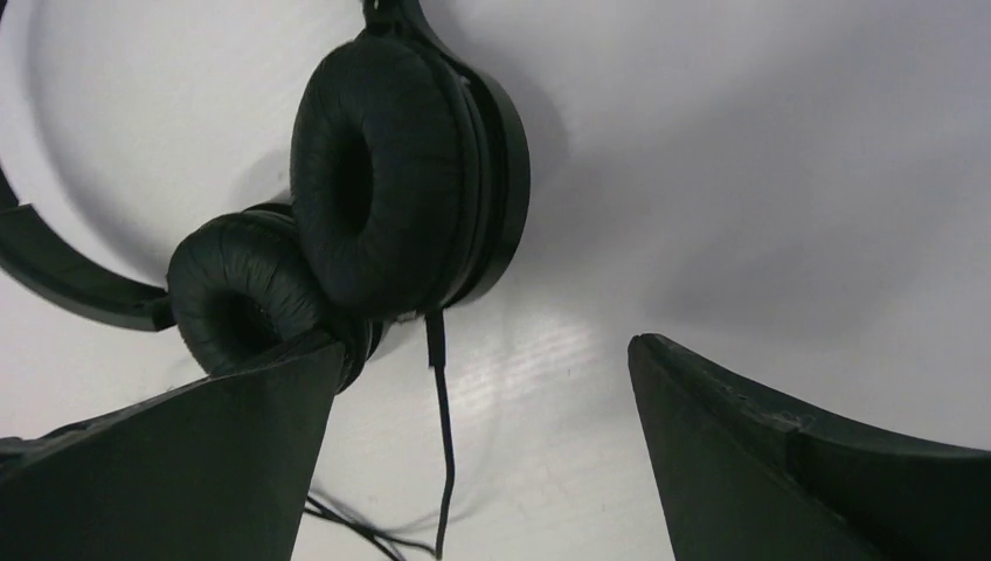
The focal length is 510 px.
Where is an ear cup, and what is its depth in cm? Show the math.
Pixel: (376, 168)
Opposite edges: (371, 317), (383, 38)
Size in the image = sqrt((383 - 371)^2 + (317 - 38)^2) = 279 px
Actual size: about 7.0 cm
Distance from the camera = focal length * actual size / size in the image = 510 * 7.0 / 279 = 12.8 cm
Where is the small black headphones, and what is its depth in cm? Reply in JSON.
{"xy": [390, 244], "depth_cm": 12.4}
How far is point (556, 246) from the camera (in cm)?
16.4
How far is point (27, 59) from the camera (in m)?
0.183
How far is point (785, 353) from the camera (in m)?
0.160
